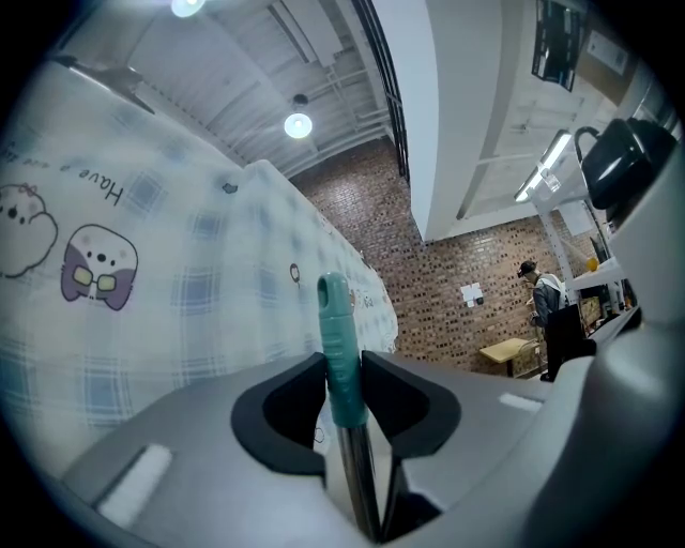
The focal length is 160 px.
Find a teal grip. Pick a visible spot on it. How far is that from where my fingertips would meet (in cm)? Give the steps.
Where the fingertips would meet: pixel (352, 346), depth ≈ 11.0 cm
Teal grip: pixel (336, 320), depth ≈ 10.2 cm
Ahead = object depth − fingertip depth = 10.2 − 11.0 = -0.8 cm
Right of the fingertips ≈ -1.1 cm
Down from the fingertips ≈ -2.2 cm
Total distance = √(ahead² + right² + down²) = √((-0.8)² + (-1.1)² + (-2.2)²) = 2.6 cm
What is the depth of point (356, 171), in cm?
280.1
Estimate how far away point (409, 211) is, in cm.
236.2
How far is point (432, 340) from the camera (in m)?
1.997
